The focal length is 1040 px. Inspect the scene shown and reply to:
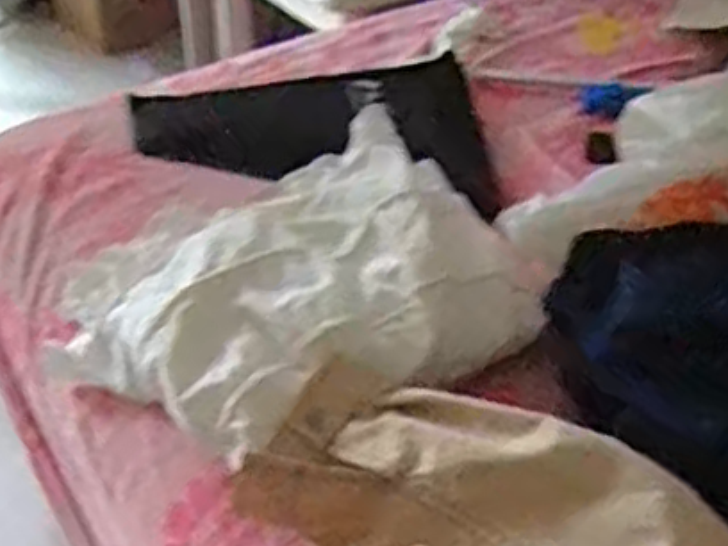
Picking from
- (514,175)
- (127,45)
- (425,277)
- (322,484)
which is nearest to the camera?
(322,484)

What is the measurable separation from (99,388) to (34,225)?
8.09 inches

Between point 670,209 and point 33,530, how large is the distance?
84.6 centimetres

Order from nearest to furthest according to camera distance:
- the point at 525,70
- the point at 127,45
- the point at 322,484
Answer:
1. the point at 322,484
2. the point at 525,70
3. the point at 127,45

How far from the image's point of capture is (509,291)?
68.9 cm

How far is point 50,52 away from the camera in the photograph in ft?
7.187

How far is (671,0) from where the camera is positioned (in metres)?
1.202

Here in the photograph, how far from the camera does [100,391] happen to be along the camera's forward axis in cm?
71.2

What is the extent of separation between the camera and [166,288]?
68.0 cm

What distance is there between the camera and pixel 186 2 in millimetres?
1551

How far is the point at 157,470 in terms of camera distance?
683 mm

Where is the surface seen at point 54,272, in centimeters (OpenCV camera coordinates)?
(-24.5, -0.1, 82.3)

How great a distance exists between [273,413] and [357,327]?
7.9 centimetres

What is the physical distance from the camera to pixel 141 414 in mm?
690

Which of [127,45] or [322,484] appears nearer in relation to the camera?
[322,484]

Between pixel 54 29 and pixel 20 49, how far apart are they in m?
0.085

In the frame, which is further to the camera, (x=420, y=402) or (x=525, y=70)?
(x=525, y=70)

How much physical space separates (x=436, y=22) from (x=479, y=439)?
2.244 feet

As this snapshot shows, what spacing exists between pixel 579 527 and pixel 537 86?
587 millimetres

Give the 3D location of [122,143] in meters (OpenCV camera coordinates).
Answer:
(-0.223, -0.119, 0.957)

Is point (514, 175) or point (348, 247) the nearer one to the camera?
point (348, 247)

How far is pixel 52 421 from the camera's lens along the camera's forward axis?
2.538 ft

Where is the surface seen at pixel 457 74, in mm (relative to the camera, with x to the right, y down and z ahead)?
(91, -194, 1009)
